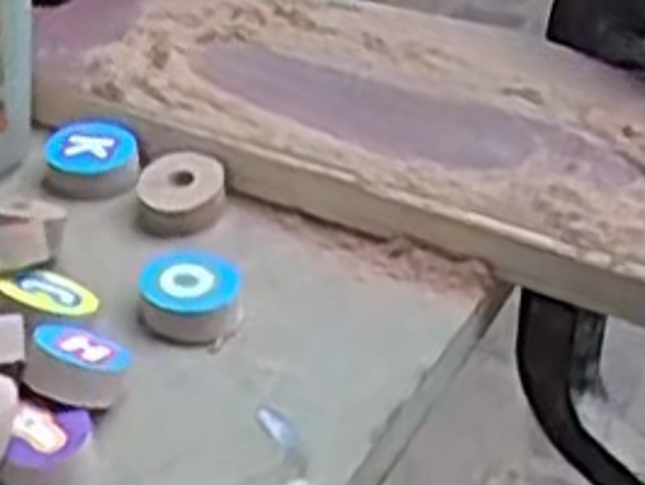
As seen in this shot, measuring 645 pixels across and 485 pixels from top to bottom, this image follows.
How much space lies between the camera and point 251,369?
0.398 meters

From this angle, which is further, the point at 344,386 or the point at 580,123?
the point at 580,123

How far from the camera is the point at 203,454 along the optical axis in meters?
0.373

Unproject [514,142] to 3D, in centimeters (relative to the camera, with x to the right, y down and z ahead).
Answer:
(6.0, -3.1, 44.9)

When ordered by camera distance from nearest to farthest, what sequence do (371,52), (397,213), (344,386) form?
(344,386) < (397,213) < (371,52)

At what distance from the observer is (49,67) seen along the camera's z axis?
19.50 inches

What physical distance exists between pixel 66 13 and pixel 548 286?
221 mm

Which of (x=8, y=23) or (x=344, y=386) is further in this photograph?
(x=8, y=23)

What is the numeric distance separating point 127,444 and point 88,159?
0.401 ft

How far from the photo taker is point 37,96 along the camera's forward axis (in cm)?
48.7

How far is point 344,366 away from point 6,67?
0.159m

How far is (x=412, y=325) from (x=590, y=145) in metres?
0.085

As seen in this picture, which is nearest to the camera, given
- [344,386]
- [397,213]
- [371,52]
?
[344,386]

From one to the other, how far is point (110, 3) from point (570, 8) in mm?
173

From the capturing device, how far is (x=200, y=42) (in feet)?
1.648

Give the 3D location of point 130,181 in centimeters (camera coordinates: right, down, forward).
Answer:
(-6.3, -2.0, 46.0)

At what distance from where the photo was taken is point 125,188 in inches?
18.05

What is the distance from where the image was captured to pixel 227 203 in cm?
45.4

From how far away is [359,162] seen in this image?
0.440 m

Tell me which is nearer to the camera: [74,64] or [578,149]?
[578,149]

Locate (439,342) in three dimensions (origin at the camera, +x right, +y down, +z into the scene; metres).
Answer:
(0.033, 0.028, 0.408)

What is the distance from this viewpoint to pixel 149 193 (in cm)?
44.5

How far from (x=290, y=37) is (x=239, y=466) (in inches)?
7.42
